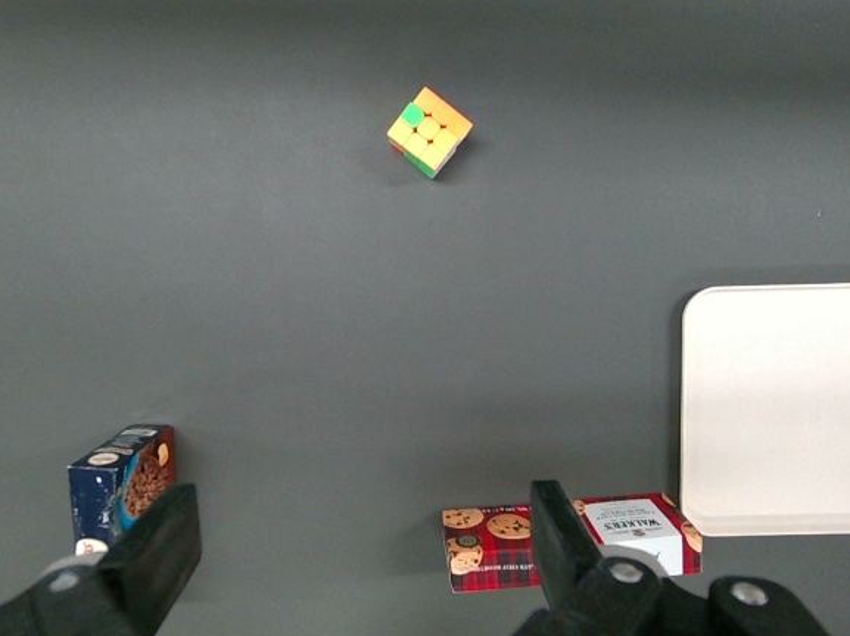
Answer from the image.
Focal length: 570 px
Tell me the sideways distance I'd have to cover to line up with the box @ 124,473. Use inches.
left by 9.3 inches
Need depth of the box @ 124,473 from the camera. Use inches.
20.2 inches
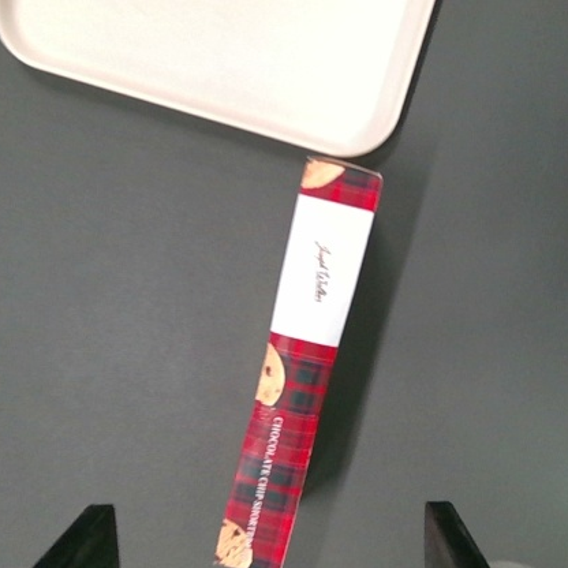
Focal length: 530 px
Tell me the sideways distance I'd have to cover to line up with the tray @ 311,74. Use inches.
right by 0.7 inches
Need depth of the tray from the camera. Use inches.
13.3 inches
